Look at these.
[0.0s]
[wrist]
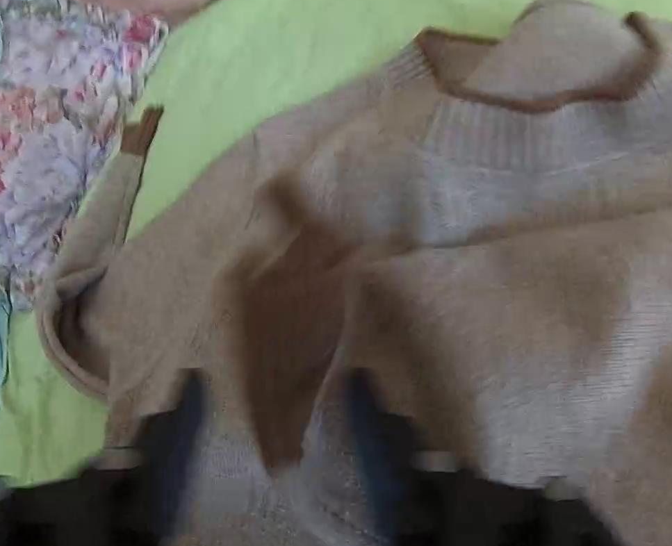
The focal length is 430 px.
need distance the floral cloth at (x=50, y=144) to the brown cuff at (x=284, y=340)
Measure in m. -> 0.450 m.
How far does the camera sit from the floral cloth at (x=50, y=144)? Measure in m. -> 0.425 m.
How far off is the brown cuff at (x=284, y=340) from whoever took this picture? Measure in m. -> 0.179 m.
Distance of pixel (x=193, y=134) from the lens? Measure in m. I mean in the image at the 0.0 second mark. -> 0.325 m.
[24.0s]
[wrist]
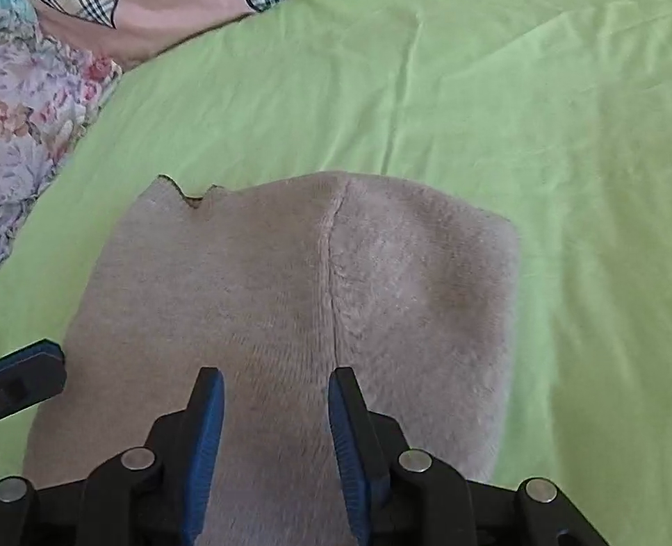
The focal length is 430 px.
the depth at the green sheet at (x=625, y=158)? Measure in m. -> 0.206 m.
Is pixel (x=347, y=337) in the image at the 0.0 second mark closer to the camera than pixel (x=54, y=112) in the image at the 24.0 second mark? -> Yes.
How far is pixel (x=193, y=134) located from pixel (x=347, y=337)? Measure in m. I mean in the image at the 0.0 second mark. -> 0.246 m.
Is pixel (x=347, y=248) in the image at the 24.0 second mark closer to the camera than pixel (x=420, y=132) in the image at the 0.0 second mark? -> No.
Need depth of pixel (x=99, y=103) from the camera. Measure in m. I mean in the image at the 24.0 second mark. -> 0.554 m.
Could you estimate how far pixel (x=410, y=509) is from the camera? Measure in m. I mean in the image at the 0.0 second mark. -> 0.071 m.
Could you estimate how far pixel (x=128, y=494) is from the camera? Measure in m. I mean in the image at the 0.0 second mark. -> 0.073 m.
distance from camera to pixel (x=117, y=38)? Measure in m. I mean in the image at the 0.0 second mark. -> 0.463 m.
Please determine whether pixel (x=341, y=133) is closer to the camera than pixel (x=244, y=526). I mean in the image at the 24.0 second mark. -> No.
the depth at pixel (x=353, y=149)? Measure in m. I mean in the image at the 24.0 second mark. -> 0.292 m.
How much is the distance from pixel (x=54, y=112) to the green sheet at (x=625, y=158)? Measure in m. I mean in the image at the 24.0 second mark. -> 0.700 m.
